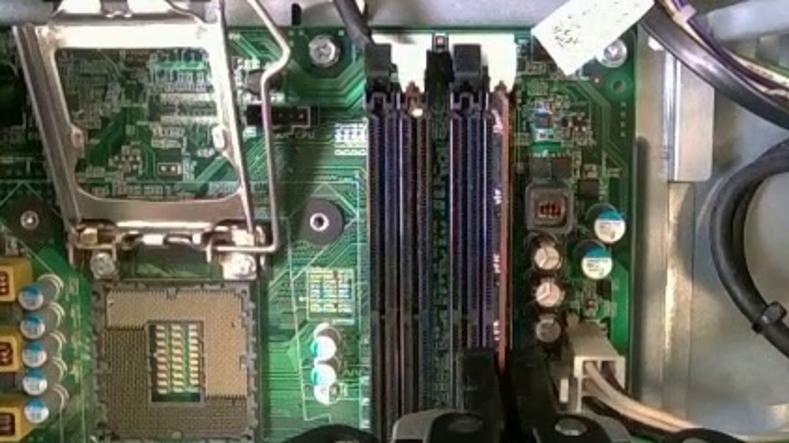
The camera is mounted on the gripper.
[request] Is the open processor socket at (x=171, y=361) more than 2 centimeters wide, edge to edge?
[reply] Yes
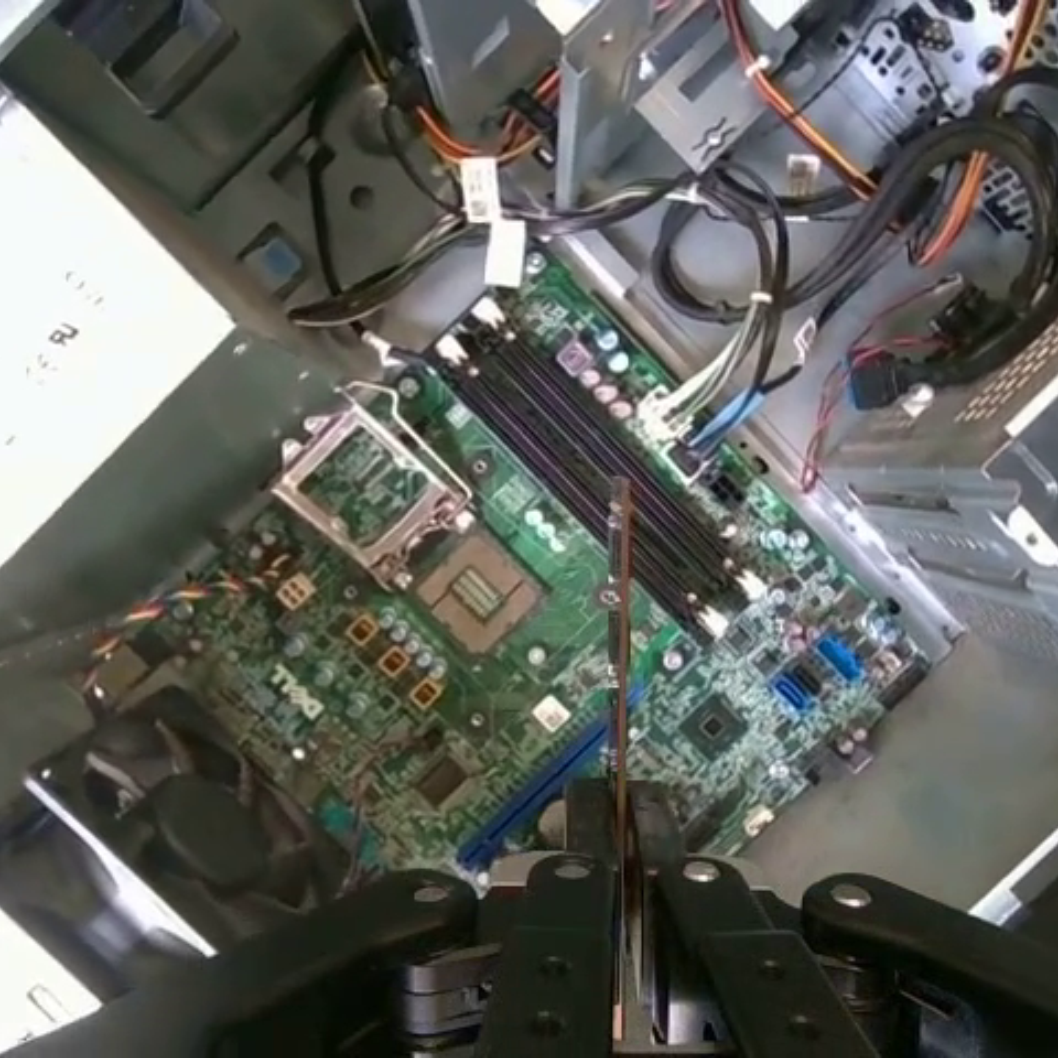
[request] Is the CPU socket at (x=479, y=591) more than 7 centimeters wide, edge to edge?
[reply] No
